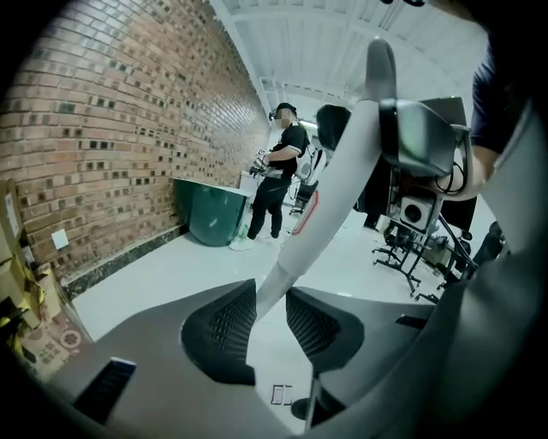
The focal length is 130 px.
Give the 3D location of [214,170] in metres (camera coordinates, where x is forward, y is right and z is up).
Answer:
(1.608, -0.716, 0.577)

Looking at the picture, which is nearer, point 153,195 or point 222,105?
point 153,195

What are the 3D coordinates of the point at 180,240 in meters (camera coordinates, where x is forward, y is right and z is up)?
(1.167, -0.904, -0.280)

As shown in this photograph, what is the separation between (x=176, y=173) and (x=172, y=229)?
0.546 m

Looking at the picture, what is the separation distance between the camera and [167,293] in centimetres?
61.3

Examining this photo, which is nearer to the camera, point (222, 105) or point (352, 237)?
point (222, 105)

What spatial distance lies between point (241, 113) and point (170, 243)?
6.730 feet

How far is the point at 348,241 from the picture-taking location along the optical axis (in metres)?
2.389

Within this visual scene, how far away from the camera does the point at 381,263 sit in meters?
1.590

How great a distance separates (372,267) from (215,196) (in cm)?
218.0

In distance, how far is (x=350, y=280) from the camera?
1.154 m

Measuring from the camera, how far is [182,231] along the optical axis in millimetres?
1260

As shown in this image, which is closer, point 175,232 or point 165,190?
point 165,190

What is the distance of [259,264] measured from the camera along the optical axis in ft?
3.833

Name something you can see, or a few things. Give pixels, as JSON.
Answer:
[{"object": "white handle", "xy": [334, 171]}]

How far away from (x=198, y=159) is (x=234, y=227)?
0.838 meters

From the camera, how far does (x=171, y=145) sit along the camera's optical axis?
2.804ft

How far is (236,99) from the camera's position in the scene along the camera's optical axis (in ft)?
4.754
